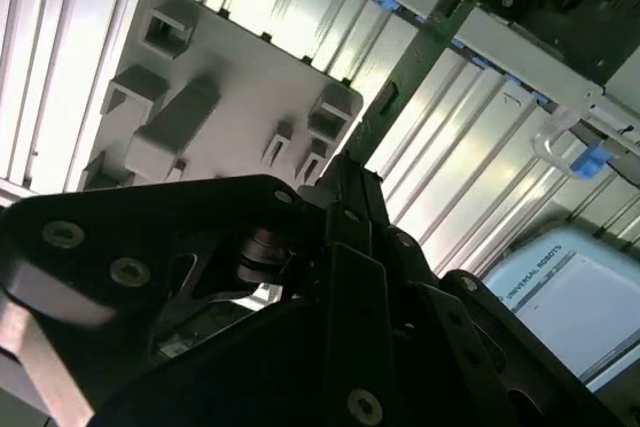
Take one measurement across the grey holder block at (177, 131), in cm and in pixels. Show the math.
True size ≈ 3.0 cm
Opposite edges: (155, 116), (191, 141)
Apparent size = √((191 − 155)² + (141 − 116)²) = 44 px
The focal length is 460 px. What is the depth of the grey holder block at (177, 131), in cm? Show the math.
Depth = focal length × true size / apparent size = 460 × 3.0 / 44 = 31.4 cm
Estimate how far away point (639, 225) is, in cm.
47.8
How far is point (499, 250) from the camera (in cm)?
50.0
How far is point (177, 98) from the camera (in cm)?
36.8
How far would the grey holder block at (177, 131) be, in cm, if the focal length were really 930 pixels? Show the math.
Depth = focal length × true size / apparent size = 930 × 3.0 / 44 = 63.4 cm
